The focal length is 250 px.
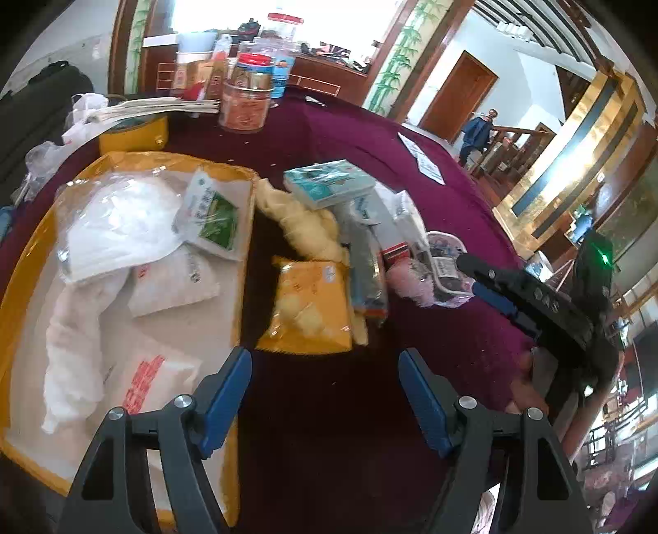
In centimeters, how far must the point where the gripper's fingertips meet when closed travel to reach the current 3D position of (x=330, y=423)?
7.3

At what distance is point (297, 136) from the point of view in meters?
0.387

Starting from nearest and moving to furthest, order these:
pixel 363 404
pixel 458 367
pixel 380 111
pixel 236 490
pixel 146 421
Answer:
pixel 146 421 → pixel 236 490 → pixel 363 404 → pixel 458 367 → pixel 380 111

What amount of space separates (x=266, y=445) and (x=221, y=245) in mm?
155

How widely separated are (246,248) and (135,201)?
11.2 cm

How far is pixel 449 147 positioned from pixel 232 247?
4.746m

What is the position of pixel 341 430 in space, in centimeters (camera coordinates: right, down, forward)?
(1.2, 10.7, 16.1)

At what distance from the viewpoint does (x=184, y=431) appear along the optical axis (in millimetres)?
58

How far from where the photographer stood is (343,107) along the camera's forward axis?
582 millimetres

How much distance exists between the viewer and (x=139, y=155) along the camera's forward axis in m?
0.187

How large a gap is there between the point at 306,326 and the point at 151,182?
19.6 centimetres

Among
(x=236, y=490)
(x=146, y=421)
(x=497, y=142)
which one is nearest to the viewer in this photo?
(x=146, y=421)

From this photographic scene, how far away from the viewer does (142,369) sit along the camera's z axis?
12.0 cm

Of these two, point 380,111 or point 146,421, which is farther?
point 380,111

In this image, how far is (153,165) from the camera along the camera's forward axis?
19.8 cm

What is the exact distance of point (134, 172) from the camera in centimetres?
19.0

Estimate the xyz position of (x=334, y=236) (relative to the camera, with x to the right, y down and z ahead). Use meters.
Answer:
(0.008, -0.042, 0.225)

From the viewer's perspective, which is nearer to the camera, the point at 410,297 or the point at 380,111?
the point at 410,297

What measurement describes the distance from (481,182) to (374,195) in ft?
10.501

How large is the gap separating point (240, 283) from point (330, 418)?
4.48 inches

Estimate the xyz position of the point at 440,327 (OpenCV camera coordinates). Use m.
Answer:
(0.126, 0.048, 0.251)

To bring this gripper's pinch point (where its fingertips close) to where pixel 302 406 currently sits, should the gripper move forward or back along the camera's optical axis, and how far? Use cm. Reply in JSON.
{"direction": "forward", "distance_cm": 3.2}

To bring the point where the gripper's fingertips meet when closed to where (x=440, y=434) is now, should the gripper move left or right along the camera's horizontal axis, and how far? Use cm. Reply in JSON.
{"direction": "right", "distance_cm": 3.8}

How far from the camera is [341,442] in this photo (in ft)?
0.509

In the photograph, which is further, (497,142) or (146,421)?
(497,142)

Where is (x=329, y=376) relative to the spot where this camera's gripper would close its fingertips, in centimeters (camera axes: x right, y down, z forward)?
(0.4, 3.6, 5.1)

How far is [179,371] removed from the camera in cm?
13.0
